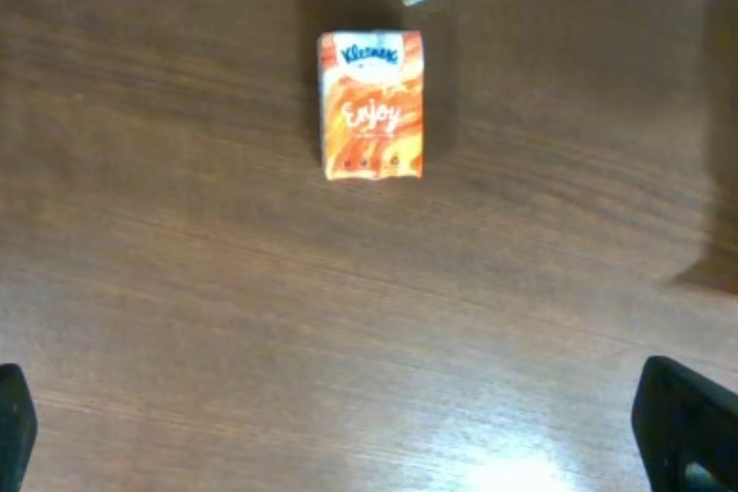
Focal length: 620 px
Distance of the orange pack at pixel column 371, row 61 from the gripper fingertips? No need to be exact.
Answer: It measures 0.23 metres.
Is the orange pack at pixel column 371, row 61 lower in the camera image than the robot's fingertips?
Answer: No.
